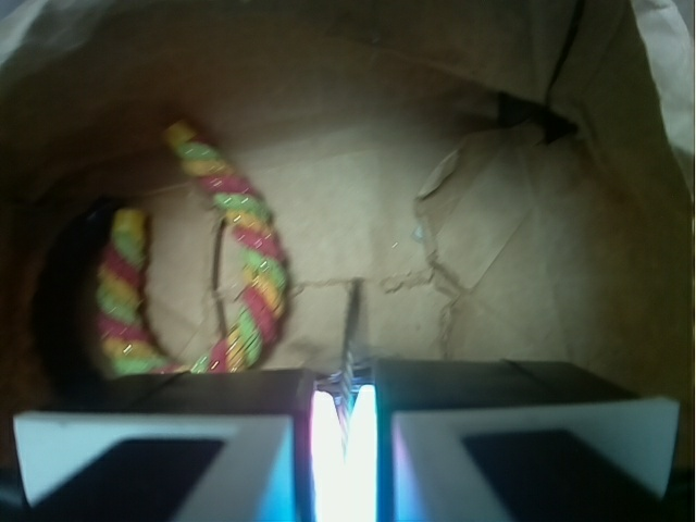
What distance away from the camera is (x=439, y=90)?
16.2cm

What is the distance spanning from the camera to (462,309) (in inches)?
6.41

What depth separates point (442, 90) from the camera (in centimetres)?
16.2

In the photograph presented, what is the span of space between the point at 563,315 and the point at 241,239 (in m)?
0.150

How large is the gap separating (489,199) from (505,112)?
1.59 inches

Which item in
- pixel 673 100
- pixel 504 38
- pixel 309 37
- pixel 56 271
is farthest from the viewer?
pixel 56 271

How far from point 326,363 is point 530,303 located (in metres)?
0.097

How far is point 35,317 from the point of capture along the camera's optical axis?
16.0cm

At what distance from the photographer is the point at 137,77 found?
128mm

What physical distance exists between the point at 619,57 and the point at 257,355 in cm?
15.2

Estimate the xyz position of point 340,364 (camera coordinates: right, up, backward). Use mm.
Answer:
(5, -45, -165)

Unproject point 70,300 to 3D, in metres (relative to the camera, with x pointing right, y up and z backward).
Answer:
(-0.125, -0.016, -0.165)

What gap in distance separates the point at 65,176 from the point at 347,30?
143mm

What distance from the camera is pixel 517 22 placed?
85 millimetres

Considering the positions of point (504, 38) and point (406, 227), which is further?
point (406, 227)

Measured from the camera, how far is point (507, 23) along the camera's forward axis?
0.283 feet

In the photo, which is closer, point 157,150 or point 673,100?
point 673,100

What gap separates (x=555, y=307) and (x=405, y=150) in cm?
10.0

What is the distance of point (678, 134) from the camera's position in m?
0.062

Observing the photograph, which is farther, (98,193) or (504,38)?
(98,193)

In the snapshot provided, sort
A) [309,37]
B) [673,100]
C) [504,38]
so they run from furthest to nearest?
[309,37] → [504,38] → [673,100]

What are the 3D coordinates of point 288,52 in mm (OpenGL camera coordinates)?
(-17, 84, -138)

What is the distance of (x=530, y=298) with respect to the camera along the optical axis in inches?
6.31
